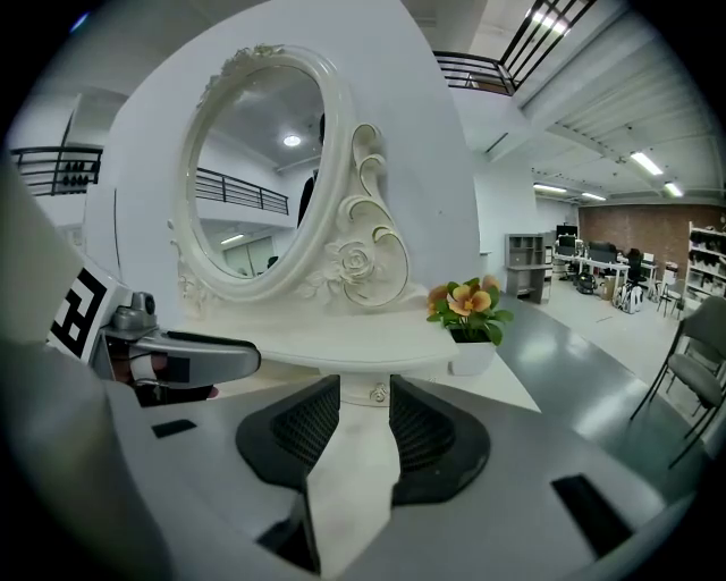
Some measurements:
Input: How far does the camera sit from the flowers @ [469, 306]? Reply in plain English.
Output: Roughly 210 mm from the viewpoint.
